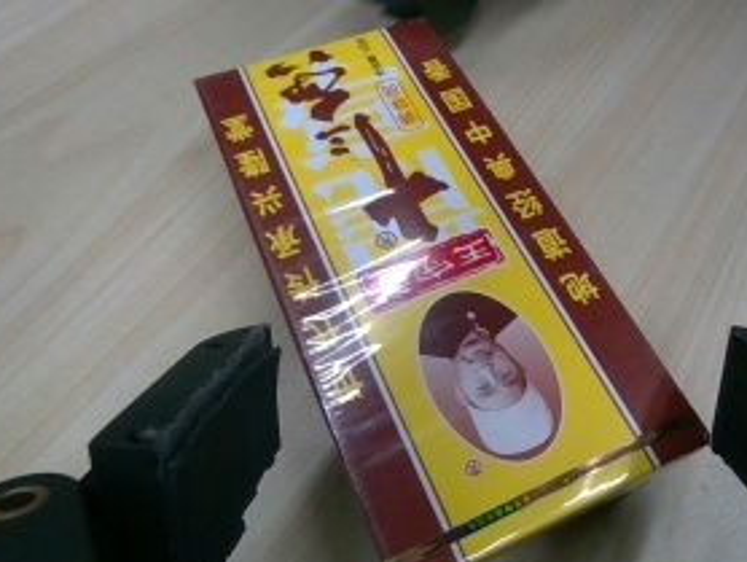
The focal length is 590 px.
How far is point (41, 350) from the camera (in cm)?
13.0
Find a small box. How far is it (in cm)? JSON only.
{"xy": [506, 410], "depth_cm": 10.3}
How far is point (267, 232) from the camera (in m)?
0.12
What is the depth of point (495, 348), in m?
0.11
